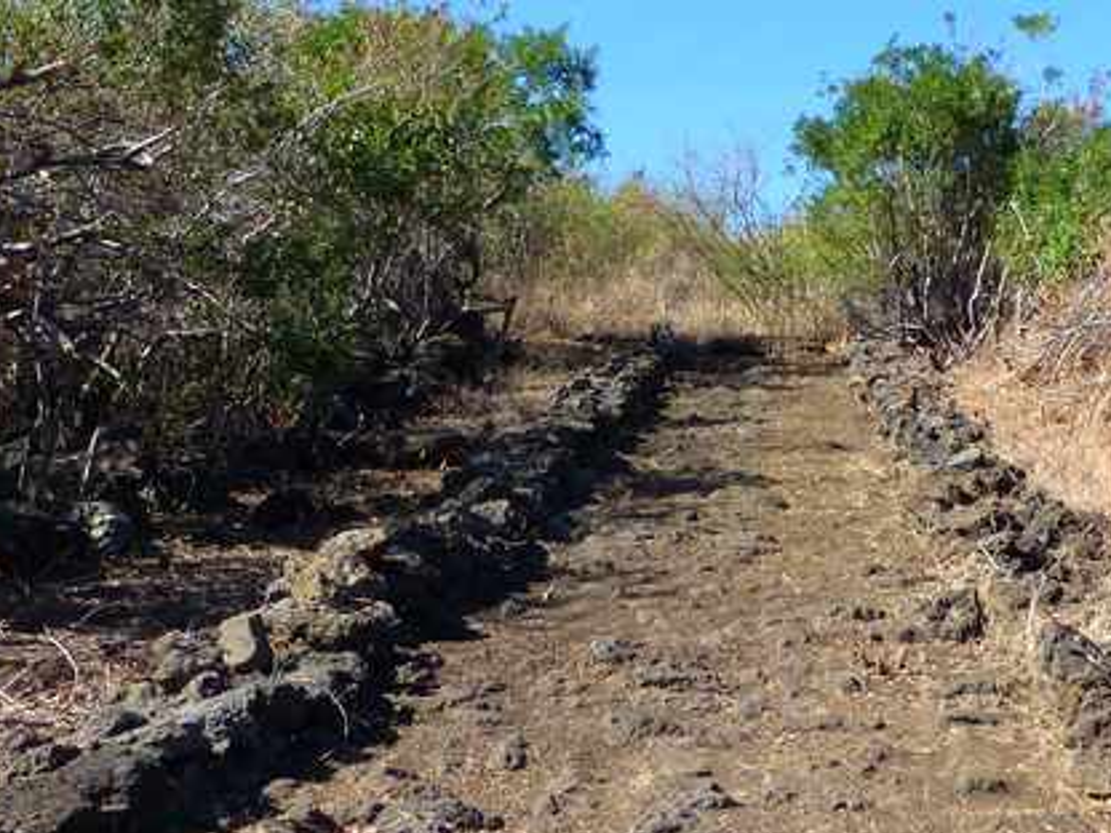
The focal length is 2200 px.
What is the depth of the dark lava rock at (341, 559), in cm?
776.2
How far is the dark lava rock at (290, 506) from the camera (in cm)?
1038.3
